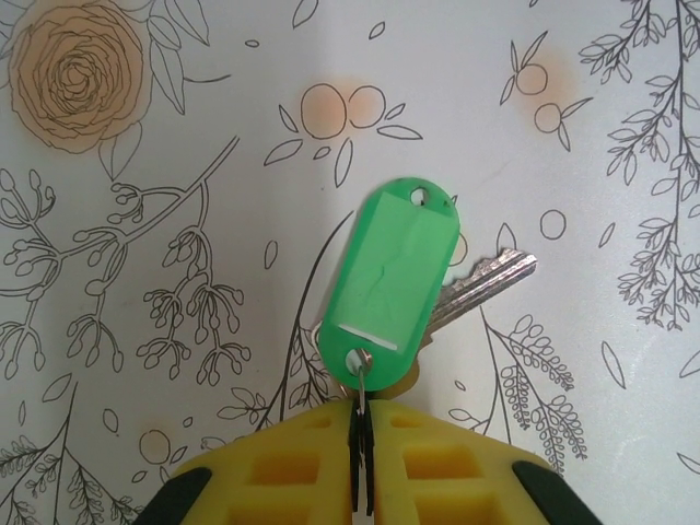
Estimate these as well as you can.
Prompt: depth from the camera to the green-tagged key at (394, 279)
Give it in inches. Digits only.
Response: 3.7

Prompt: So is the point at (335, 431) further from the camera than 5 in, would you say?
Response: No.

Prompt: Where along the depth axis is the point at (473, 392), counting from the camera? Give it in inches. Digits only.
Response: 3.8

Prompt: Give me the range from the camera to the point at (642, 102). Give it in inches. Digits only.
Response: 3.5

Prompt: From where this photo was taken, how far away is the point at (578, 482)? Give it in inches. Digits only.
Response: 3.7

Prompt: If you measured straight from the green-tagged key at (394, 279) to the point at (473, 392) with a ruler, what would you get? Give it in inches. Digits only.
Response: 1.2

